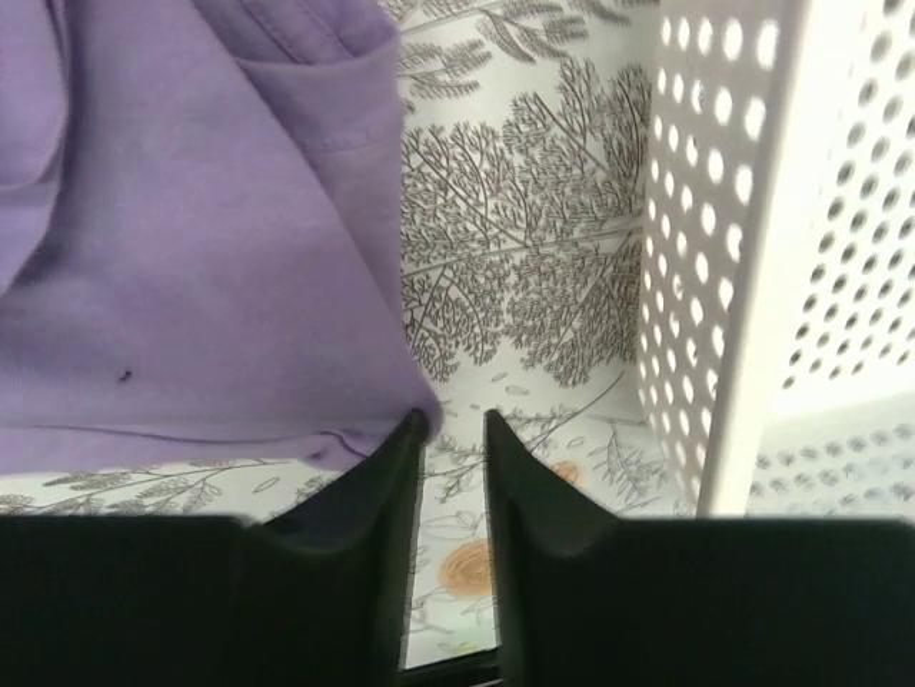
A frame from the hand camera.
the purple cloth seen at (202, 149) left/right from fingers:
Left by 6 cm.
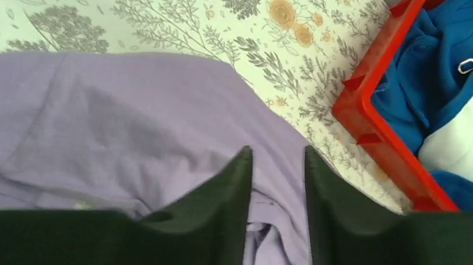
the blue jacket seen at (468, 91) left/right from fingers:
Right by 25 cm.
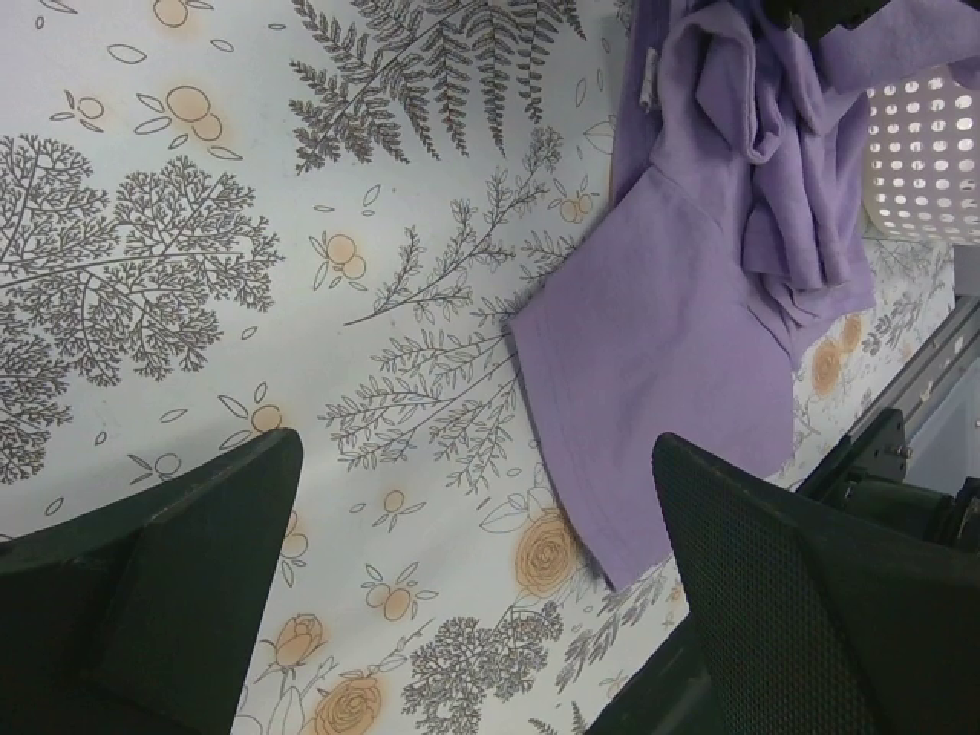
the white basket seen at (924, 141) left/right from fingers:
Right by 26 cm.
